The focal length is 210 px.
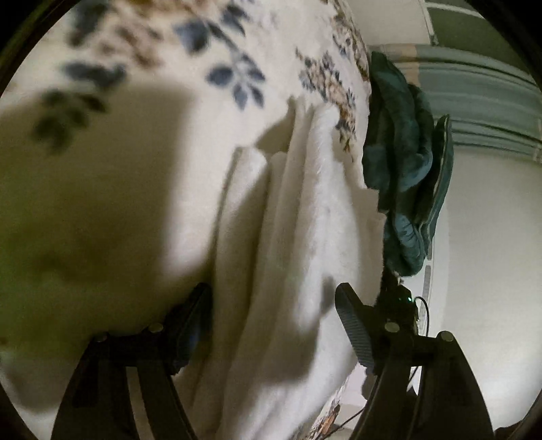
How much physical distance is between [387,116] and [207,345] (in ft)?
2.26

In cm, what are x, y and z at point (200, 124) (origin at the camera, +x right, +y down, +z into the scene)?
(-3.4, -4.7, 8.3)

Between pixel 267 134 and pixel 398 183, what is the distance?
1.538ft

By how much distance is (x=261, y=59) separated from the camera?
11.3 cm

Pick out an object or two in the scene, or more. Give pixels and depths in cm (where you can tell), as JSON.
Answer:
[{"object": "white garment", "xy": [305, 254]}, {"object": "floral bedspread", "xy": [237, 68], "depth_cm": 9.6}, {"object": "teal fabric", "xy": [403, 162], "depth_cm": 41.0}]

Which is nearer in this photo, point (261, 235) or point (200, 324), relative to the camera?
point (200, 324)

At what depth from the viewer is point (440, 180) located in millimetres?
398

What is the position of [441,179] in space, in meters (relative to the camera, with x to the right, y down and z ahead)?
(0.438, -0.123, 0.398)

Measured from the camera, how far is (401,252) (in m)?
0.78

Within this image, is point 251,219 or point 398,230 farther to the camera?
point 398,230

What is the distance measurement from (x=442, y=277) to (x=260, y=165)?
1.33m

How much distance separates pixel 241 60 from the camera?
9.8 centimetres

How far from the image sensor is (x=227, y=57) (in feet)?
0.29

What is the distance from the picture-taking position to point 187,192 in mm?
85

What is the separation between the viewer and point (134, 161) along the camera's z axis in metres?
0.06

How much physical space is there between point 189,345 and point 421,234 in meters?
0.80

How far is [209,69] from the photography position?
0.265 feet

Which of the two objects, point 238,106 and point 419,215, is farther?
point 419,215
